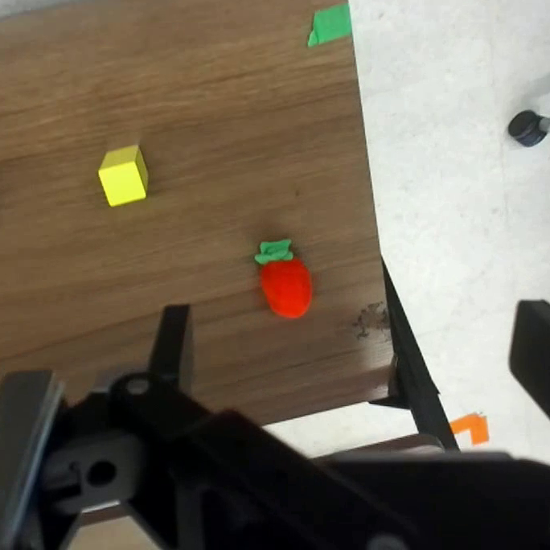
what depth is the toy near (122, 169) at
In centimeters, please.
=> 46.0 centimeters
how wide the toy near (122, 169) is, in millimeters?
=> 36 millimeters
